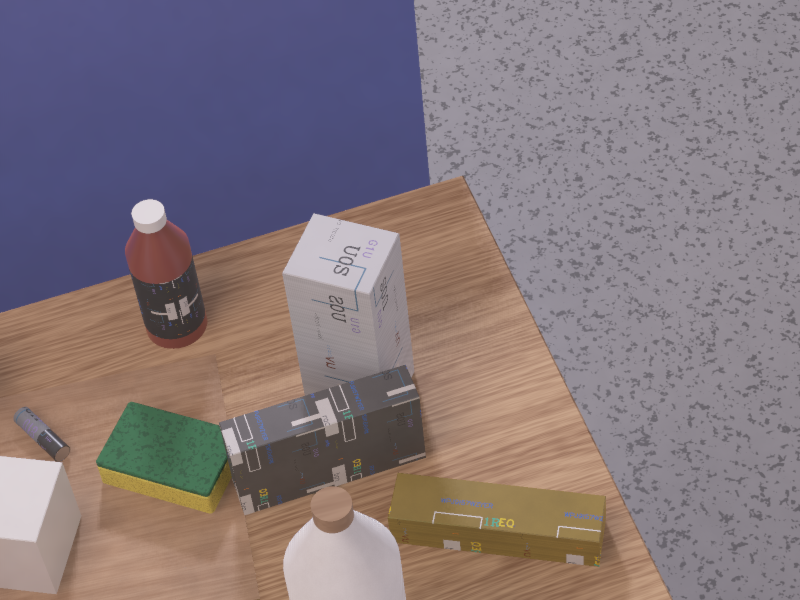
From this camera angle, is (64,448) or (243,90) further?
(243,90)

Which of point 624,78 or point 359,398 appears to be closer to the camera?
point 359,398

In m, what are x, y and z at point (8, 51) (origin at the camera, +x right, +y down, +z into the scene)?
(-0.384, -0.244, 1.955)

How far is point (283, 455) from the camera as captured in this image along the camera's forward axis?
1749 millimetres

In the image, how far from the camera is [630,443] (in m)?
2.750

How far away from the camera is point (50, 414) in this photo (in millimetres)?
1886

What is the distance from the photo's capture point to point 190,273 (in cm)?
187.0

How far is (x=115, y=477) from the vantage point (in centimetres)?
181.2

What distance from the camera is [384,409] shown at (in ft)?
5.732

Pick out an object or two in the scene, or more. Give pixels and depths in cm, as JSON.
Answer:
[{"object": "sponge", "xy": [166, 457], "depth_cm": 180.3}, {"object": "bottle", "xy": [164, 278], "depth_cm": 184.8}]

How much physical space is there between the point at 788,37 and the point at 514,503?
5.560 feet

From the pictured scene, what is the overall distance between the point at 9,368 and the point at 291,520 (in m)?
0.338

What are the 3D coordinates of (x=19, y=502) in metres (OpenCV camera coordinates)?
(-0.329, 0.175, 1.719)

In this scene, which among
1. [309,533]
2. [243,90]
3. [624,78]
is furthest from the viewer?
[624,78]

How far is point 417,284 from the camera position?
1.958 m

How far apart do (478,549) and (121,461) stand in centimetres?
33.4

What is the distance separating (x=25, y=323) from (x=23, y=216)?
7.93 inches

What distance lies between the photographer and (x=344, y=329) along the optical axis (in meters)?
1.747
